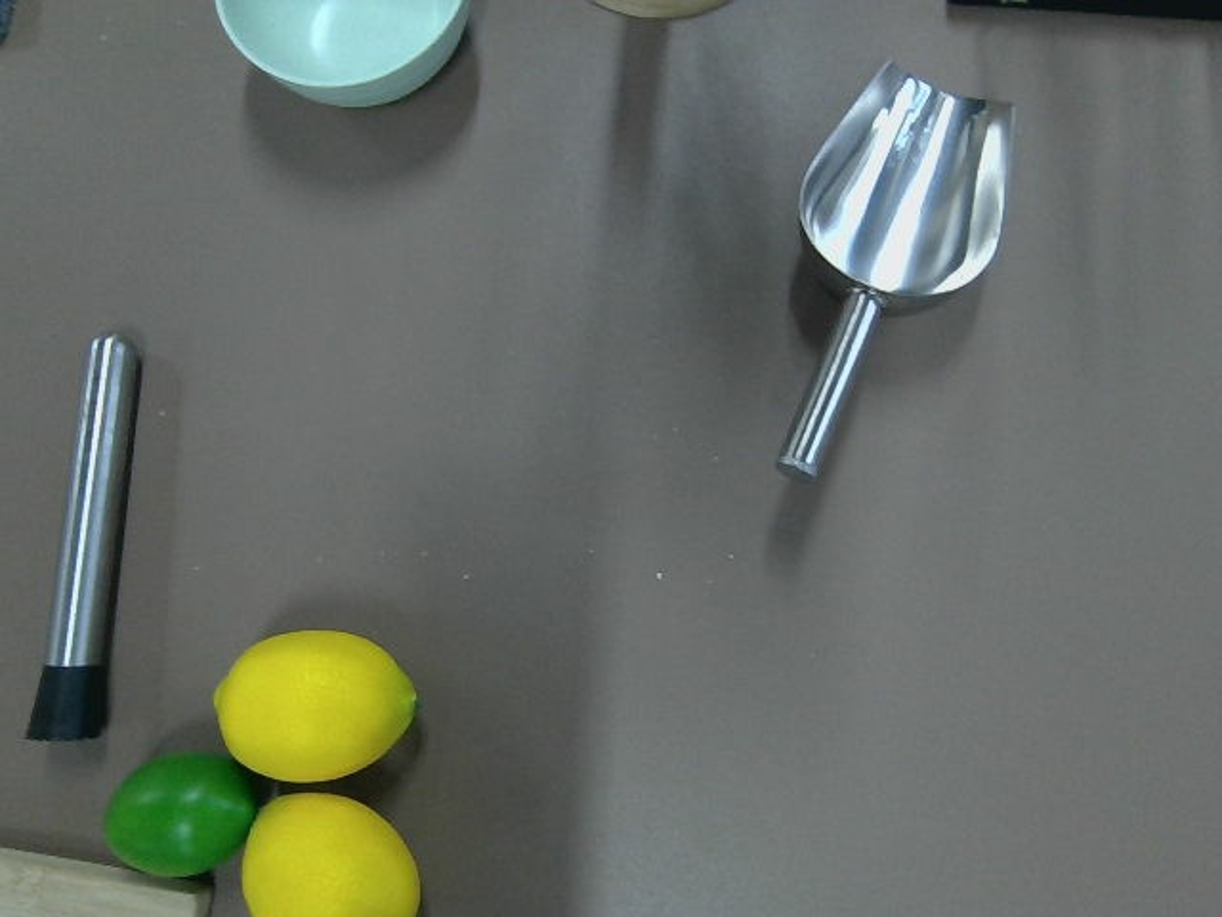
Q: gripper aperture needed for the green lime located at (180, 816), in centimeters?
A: 6.5 centimeters, roughly.
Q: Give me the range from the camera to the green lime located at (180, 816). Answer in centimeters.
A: 39.1 centimeters or so.
